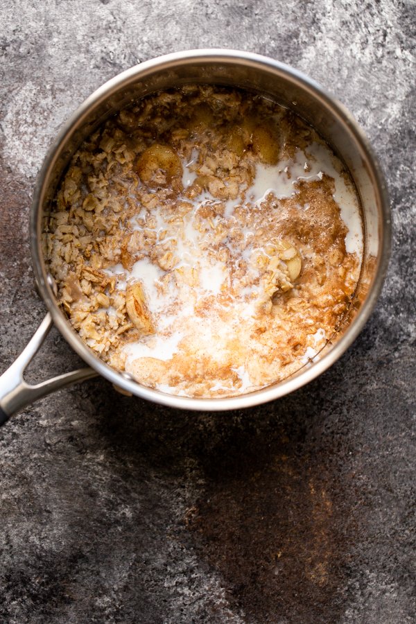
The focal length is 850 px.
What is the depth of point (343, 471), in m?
0.47
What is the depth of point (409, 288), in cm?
45.7
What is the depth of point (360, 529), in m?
0.47
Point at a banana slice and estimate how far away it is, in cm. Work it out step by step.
Position in the image: (139, 309)
Edge pixels: (131, 285), (146, 333)
Size in the image = √((146 - 131)² + (333 - 285)²) = 50 px
Real size ≈ 2.6 cm
Depth = focal length × real size / size in the image = 850 × 2.6 / 50 = 44.2 cm
